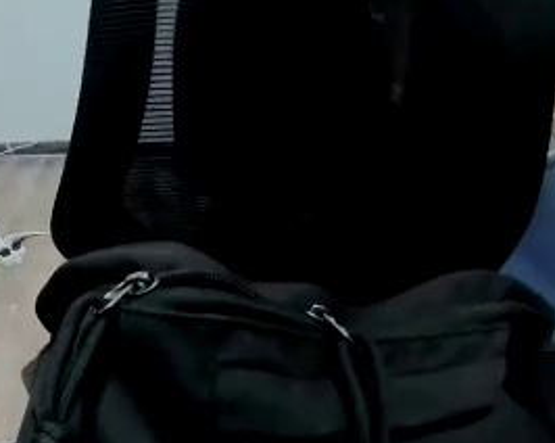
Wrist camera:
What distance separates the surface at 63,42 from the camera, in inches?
Close to 61.4 inches.
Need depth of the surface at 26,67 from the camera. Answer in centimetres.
The camera is 151.1 centimetres from the surface at 26,67.
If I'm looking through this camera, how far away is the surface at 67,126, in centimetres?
Close to 175.3 centimetres.
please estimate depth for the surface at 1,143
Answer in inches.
Around 62.4 inches.
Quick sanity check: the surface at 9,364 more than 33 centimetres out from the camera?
Yes.
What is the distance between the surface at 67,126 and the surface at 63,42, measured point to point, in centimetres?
Approximately 51.5 centimetres.
